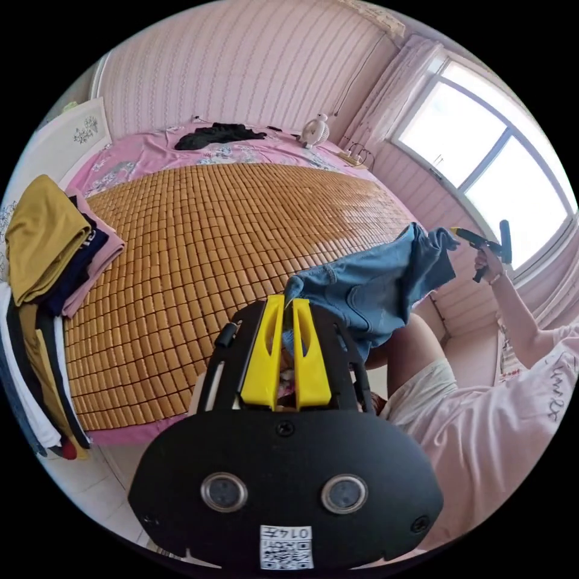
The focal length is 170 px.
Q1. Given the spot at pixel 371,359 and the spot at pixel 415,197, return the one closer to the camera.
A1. The spot at pixel 371,359 is in front.

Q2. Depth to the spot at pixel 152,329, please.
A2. Approximately 30.7 cm.

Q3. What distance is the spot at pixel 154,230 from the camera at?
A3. Close to 41.1 cm.

